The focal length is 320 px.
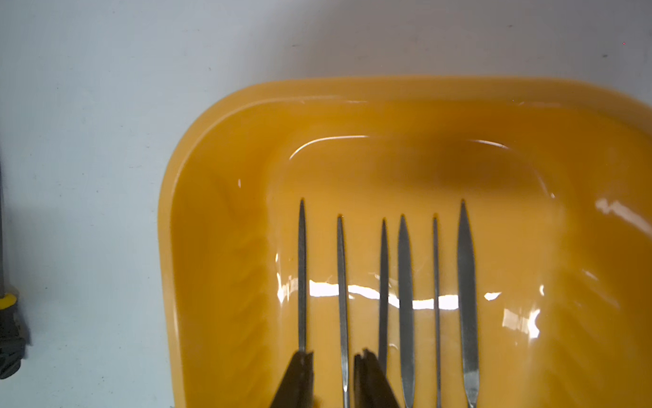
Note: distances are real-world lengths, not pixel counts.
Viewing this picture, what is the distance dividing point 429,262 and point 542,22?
0.355 feet

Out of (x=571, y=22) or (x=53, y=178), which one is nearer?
(x=571, y=22)

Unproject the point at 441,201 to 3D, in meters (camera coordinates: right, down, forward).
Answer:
(0.055, -0.001, 0.152)

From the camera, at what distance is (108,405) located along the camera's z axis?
24.4cm

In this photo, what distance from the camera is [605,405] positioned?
0.409 ft

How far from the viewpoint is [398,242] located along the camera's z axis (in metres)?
0.16

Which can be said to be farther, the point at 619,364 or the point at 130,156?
the point at 130,156

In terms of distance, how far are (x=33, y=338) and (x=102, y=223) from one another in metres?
0.12

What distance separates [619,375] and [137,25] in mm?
261

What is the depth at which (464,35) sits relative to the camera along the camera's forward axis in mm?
135

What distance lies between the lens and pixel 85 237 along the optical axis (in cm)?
21.2

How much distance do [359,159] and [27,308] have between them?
27.2 centimetres

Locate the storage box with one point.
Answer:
(411, 90)

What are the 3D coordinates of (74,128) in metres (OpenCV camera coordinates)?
(-0.155, -0.043, 0.194)

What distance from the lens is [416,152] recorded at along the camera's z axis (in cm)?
14.9

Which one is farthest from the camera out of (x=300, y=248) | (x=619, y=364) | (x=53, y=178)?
(x=53, y=178)

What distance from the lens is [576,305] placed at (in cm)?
14.1

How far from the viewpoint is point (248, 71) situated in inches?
6.34
